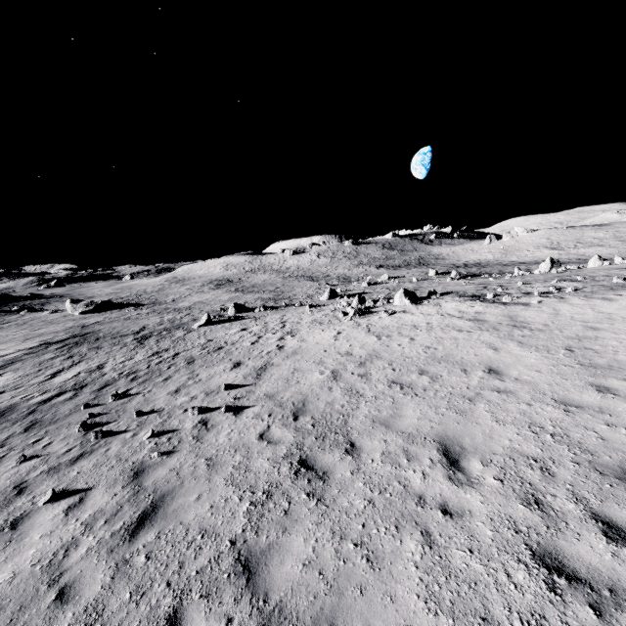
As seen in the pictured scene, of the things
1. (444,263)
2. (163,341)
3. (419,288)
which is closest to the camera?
(163,341)

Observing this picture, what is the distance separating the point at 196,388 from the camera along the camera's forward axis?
12211 millimetres

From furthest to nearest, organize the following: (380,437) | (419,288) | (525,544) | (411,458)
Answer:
(419,288), (380,437), (411,458), (525,544)

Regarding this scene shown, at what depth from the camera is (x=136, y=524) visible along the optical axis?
18.6 ft

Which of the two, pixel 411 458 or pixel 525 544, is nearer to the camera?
pixel 525 544

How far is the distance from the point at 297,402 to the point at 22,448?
8.45 metres

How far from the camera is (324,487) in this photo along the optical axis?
19.1 ft

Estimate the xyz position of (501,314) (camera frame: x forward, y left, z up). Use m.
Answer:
(13.98, -8.41, -0.07)

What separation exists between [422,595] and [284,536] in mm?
2110

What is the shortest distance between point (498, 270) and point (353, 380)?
148ft

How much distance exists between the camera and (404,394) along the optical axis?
8.70m

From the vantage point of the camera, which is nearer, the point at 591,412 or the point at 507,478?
the point at 507,478

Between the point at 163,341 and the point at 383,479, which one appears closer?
the point at 383,479

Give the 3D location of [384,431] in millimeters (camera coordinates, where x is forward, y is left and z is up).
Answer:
(7223, -1659, -2742)

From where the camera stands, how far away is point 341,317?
21531 millimetres

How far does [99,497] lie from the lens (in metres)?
6.59

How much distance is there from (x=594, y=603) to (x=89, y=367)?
74.4ft

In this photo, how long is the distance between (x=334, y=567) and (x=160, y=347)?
20.5 meters

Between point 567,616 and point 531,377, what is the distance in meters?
5.94

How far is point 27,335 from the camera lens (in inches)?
1320

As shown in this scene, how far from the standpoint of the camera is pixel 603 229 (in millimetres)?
67938

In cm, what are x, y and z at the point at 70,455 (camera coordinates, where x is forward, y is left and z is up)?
(858, 663, -390)

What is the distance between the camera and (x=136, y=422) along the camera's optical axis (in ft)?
33.0
